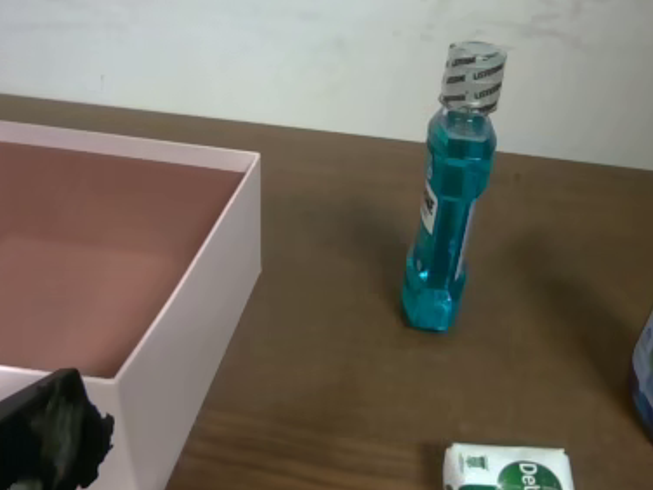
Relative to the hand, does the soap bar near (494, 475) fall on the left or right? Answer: Right, I think.
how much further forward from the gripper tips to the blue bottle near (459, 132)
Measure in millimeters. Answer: 214 mm more.
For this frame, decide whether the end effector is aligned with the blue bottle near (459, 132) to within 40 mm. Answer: No.
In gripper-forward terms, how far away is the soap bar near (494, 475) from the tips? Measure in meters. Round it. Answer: 0.10 m forward.
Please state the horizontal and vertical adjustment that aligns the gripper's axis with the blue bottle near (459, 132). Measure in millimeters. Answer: It's 51 mm right and 24 mm down.
